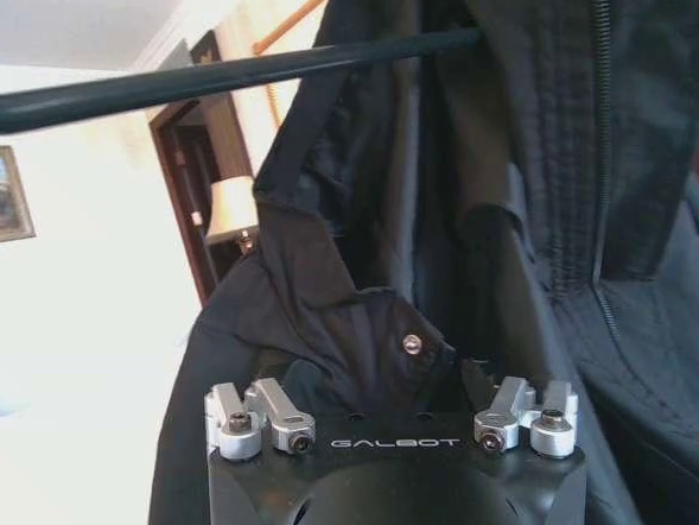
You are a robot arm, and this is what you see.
**Question:** Can you tell if the spot at pixel 26,48 is more than 5 m away from the camera?
Options: No | Yes
**Answer:** No

**Question:** Checking: how far is the spot at pixel 63,253 from my camera right now?
Options: 9.18 m | 3.24 m | 4.59 m | 6.49 m
**Answer:** 3.24 m

**Question:** Need depth of the spot at pixel 49,392 from the camera.
Options: 1.54 m | 3.07 m | 2.17 m | 4.32 m
**Answer:** 3.07 m

**Question:** 4 m — is the spot at pixel 237,189 closer than that to the camera?
Options: No | Yes
**Answer:** Yes

